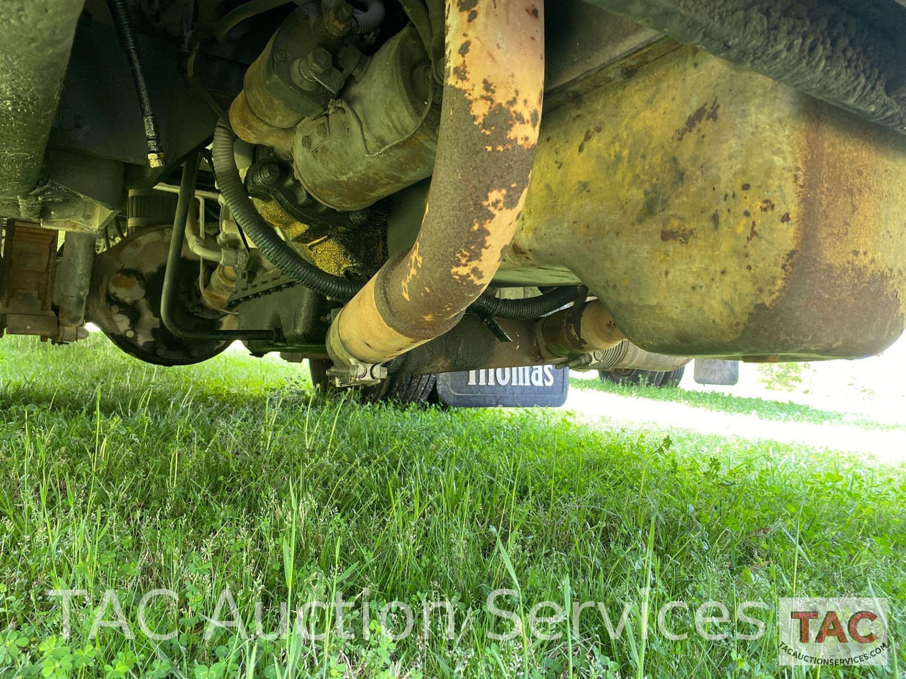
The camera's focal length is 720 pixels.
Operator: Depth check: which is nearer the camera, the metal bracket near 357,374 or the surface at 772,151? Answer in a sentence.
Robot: The surface at 772,151 is nearer.
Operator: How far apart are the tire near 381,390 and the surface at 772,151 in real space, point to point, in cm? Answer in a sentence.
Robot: They're about 214 centimeters apart.
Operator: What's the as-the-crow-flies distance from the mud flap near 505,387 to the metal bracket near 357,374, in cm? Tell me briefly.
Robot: Just about 130 centimeters.
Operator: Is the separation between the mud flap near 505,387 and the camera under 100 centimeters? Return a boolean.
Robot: False
